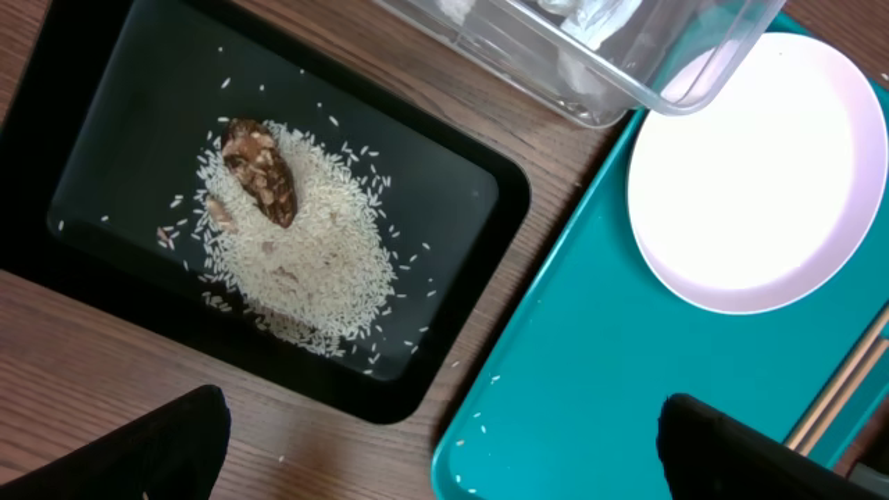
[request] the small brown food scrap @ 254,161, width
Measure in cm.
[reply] 2.6 centimetres
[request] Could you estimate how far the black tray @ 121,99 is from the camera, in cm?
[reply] 26.6 centimetres
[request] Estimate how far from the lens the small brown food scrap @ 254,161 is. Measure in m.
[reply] 0.261 metres
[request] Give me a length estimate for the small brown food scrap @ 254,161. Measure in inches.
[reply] 2.8 inches
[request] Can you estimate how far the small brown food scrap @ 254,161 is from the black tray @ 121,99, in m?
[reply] 0.091 metres
